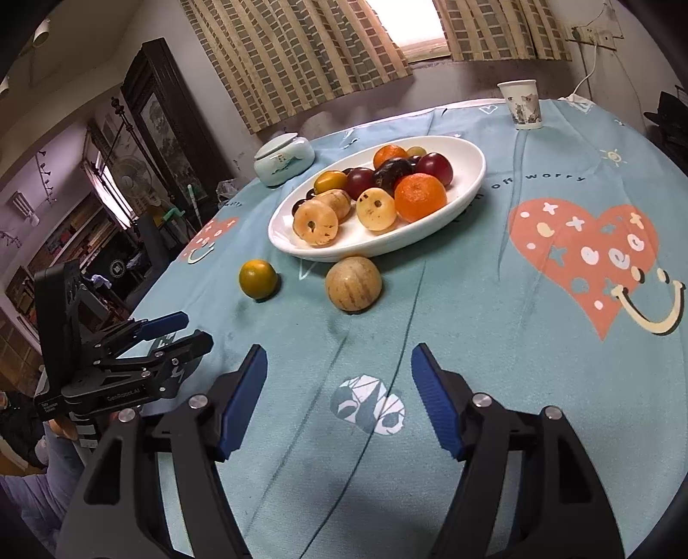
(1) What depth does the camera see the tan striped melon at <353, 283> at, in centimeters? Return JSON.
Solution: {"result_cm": 18.0}
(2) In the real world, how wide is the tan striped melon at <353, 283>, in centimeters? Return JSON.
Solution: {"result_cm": 4.0}
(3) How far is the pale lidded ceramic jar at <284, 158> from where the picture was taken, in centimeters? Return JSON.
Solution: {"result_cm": 48.5}
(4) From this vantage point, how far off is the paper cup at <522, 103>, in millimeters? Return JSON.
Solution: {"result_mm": 269}
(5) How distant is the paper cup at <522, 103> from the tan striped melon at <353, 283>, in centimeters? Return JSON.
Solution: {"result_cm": 40.1}
